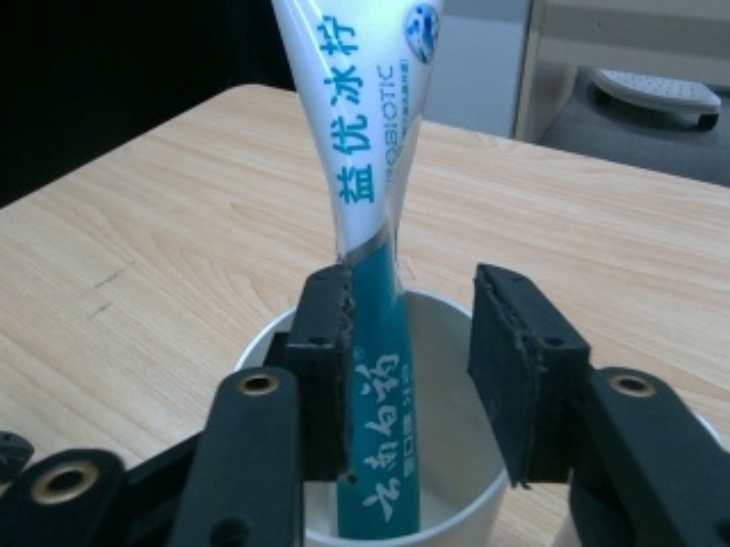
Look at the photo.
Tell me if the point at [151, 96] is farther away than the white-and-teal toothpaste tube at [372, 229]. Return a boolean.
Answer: True
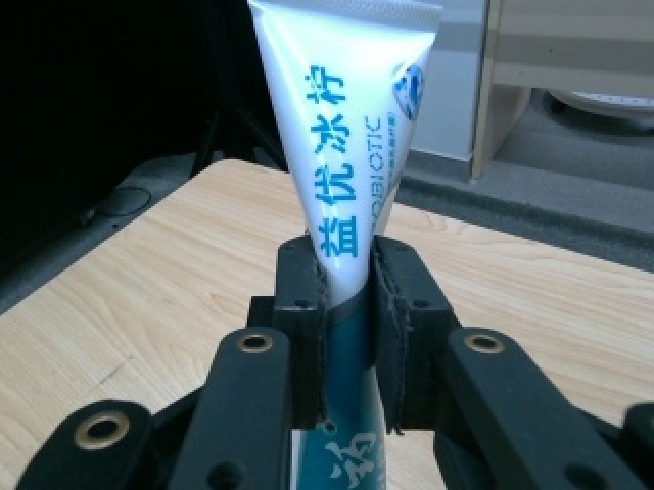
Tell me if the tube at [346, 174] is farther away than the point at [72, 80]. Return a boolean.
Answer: False
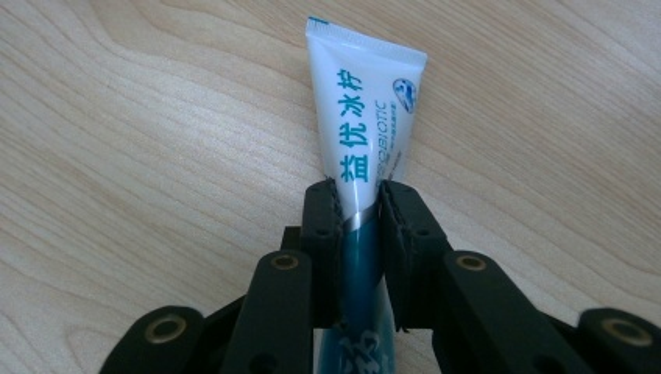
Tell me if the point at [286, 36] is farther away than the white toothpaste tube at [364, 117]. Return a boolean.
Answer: True
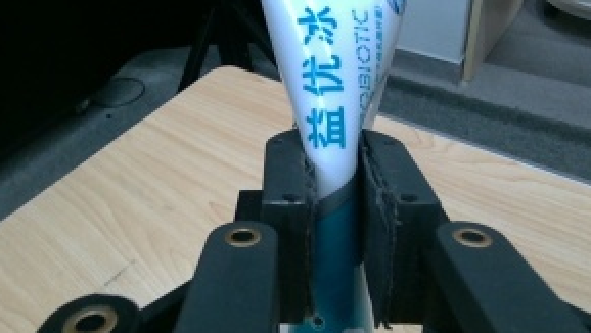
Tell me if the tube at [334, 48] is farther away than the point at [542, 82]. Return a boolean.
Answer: False
